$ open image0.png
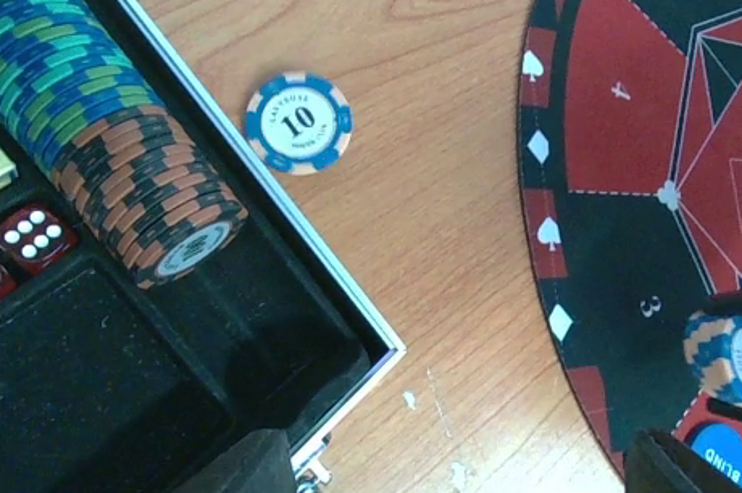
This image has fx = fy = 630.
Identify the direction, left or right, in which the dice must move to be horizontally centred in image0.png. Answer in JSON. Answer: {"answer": "right"}
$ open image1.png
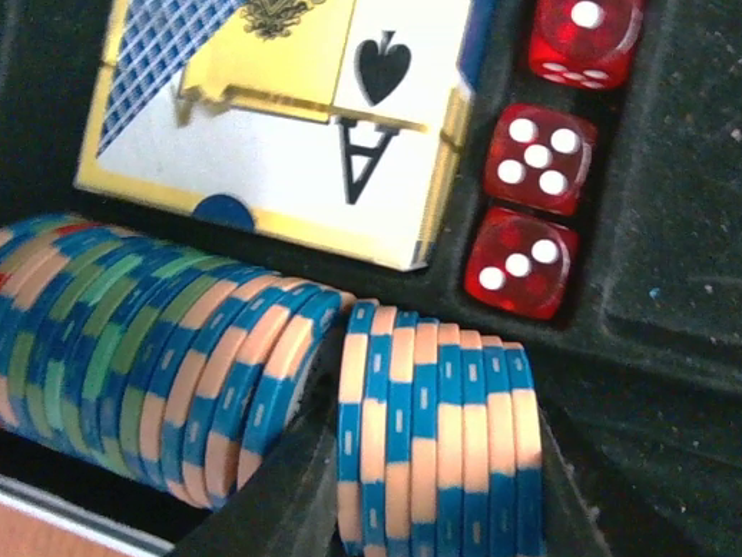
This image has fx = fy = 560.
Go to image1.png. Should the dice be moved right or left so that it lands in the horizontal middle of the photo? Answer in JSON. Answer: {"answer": "left"}
